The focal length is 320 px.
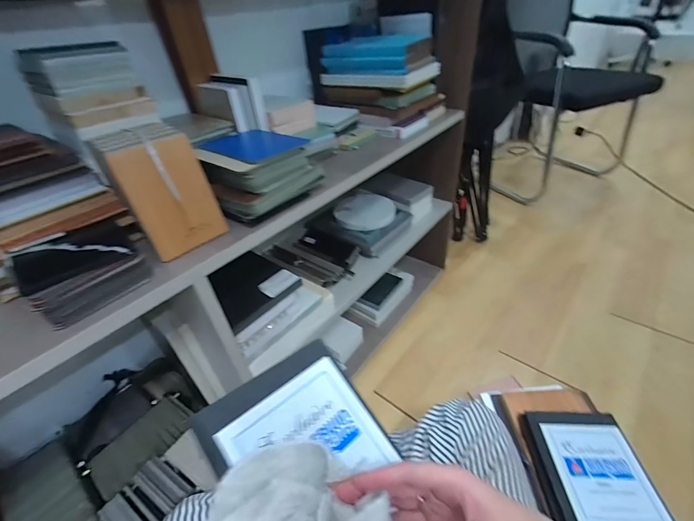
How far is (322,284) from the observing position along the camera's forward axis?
2.220 feet

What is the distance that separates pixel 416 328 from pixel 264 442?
2.514 ft

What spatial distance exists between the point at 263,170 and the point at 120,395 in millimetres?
593

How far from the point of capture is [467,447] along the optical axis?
0.537 metres

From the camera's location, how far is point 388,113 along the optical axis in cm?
67.1

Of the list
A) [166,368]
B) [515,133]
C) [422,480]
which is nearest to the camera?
[422,480]

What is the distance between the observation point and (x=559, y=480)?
1.717 feet

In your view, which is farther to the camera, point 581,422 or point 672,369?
point 672,369

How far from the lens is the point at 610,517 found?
48.0 cm

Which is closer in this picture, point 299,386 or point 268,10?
point 299,386

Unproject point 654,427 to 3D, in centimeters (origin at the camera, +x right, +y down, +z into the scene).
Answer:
(66.8, 36.3, 70.5)

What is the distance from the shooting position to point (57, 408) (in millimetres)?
622

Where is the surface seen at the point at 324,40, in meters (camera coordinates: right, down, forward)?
(-0.052, -0.507, 0.750)

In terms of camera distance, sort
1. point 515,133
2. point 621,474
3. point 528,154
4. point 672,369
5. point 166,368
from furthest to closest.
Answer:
1. point 515,133
2. point 528,154
3. point 672,369
4. point 166,368
5. point 621,474

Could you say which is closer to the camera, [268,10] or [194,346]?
[194,346]

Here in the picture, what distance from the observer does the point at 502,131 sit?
2.167 metres

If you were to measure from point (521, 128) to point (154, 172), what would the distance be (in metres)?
2.254

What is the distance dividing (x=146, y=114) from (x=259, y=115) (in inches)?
6.75

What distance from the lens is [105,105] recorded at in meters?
0.404

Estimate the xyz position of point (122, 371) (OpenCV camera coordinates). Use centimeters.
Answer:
(-47.6, 23.5, 68.9)

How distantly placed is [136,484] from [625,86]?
6.168 ft

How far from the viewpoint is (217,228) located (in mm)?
427

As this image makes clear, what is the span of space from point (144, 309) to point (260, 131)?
1.148 feet
